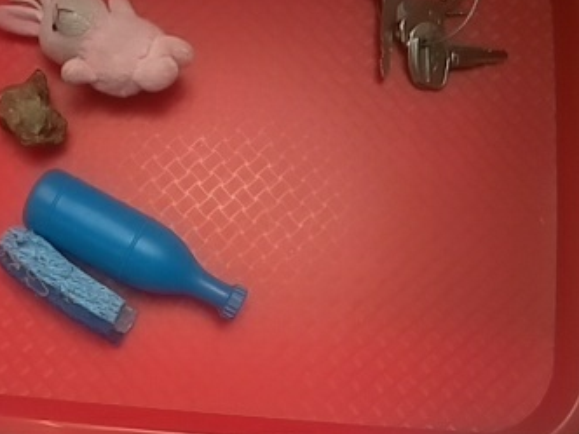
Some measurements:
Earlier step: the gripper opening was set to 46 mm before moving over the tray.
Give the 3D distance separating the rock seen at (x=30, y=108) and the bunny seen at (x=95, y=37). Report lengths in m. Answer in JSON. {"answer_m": 0.046}
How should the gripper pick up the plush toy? Pinch its soft body gently.
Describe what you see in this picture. A red tray holds a pink plush bunny, a brown rock-like lump, a blue bottle-shaped object, a textured light blue item and some metal keys or similar pieces.
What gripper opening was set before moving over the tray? 46 mm
